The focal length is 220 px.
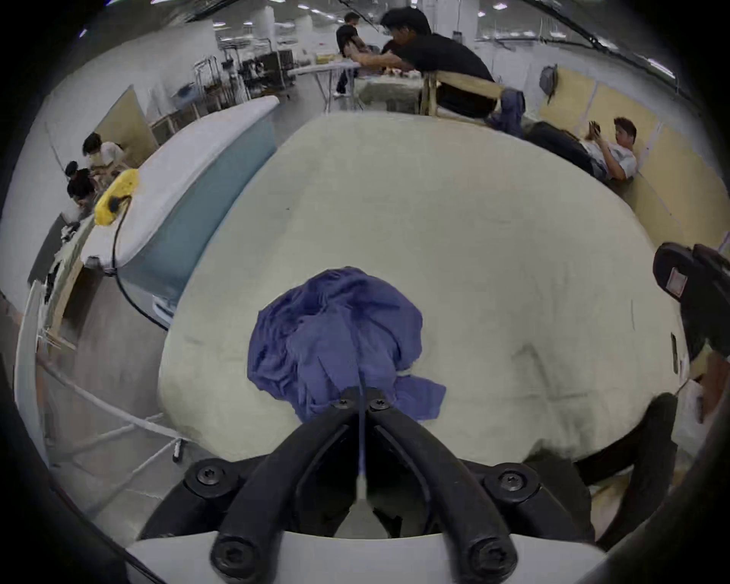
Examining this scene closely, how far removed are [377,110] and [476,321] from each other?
2.11 metres

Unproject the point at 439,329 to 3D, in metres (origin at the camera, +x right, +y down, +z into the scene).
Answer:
(0.099, 0.049, 0.277)

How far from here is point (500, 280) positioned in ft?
1.02

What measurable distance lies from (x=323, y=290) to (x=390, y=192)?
0.920 feet

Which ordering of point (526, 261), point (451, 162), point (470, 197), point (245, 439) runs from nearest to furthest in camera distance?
point (245, 439) → point (526, 261) → point (470, 197) → point (451, 162)

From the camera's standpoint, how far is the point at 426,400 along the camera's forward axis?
220mm

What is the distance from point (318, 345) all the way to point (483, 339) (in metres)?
0.22

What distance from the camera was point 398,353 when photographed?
0.21 m

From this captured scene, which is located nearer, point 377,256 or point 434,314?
point 434,314

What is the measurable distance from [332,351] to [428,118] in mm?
948

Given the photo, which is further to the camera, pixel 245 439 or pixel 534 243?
pixel 534 243

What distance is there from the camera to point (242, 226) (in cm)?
37.0

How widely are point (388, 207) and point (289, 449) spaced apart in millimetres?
398

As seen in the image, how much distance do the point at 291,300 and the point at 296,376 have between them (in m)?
0.09

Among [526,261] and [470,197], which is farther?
[470,197]

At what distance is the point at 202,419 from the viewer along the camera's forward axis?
0.21 m

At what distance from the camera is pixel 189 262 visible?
0.31 metres

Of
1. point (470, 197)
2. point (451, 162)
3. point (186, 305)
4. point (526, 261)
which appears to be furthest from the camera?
point (451, 162)

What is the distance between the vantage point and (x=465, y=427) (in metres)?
0.22

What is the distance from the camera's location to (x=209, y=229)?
1.161 feet

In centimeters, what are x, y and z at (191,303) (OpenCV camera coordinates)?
(-29.5, 1.7, 29.1)

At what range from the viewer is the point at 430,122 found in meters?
0.64

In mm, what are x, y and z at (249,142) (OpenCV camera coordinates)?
(-282, -369, 394)
